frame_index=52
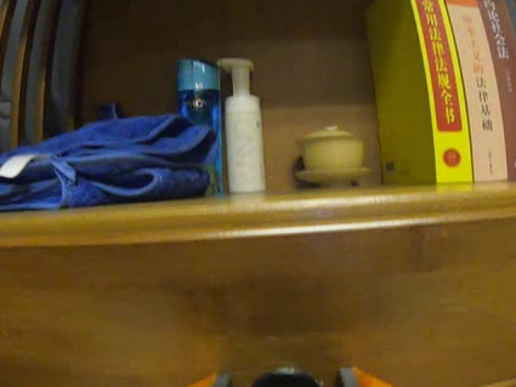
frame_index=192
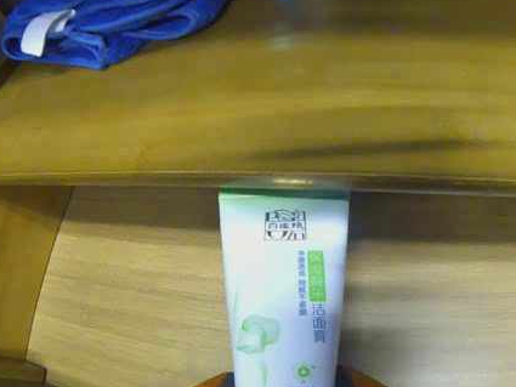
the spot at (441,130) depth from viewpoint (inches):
5.9
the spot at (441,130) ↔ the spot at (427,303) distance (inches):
6.3
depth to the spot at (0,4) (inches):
9.4
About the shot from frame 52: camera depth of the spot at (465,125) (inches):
13.4
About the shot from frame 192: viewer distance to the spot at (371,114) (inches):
6.4
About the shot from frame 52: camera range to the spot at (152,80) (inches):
21.2
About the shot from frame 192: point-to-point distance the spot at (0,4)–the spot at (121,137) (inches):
8.4
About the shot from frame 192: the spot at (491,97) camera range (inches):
6.0
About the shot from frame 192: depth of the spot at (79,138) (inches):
8.0
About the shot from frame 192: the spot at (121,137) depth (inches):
7.6
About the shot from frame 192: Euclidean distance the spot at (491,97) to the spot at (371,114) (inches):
2.3
